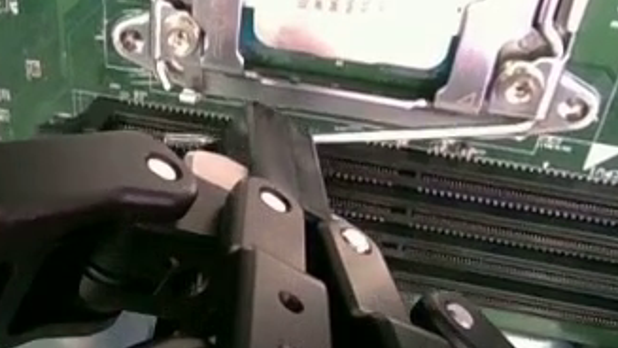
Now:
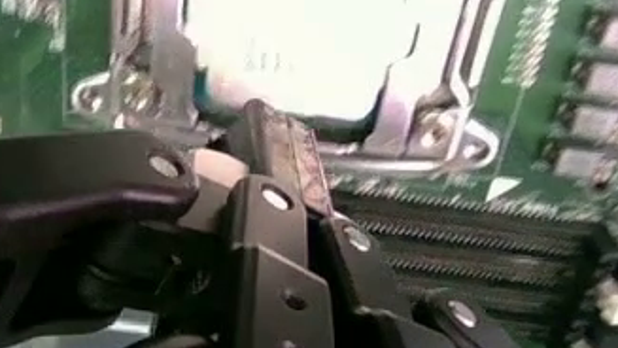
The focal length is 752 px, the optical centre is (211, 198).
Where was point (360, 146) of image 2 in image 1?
[429, 102]
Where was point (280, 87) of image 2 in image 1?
[337, 30]
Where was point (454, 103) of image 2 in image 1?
[547, 51]
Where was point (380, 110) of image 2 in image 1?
[455, 60]
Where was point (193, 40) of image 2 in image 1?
out of view
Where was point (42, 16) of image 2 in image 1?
out of view
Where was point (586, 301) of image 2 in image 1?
out of view
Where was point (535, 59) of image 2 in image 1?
out of view
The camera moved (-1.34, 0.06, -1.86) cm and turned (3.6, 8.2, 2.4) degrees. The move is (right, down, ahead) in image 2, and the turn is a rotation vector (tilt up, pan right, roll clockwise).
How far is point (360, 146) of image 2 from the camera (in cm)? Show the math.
Same point in image 1: (429, 102)
Lens distortion: small
With the camera's turn undone = (429, 102) rotated by (-3.6, -8.2, -2.4) degrees = (312, 145)
Disparity in x = 312 - 360 = -48 px
Pixels from centre = 312 - 211 = 101 px
Depth = (focal length × move right - pixels from centre × move ahead) / disparity = (752 × (-1.34) - 101 × (-1.86)) / (-48) = (-1007.68 - (-187.86)) / (-48) = -819.82 / (-48) = 17.1 cm
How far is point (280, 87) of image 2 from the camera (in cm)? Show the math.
Same point in image 1: (337, 30)
Lens distortion: small
With the camera's turn undone = (337, 30) rotated by (-3.6, -8.2, -2.4) degrees = (221, 78)
Disparity in x = 221 - 280 = -59 px
Pixels from centre = 221 - 211 = 10 px
Depth = (focal length × move right - pixels from centre × move ahead) / disparity = (752 × (-1.34) - 10 × (-1.86)) / (-59) = (-1007.68 - (-18.6)) / (-59) = -989.08 / (-59) = 16.8 cm
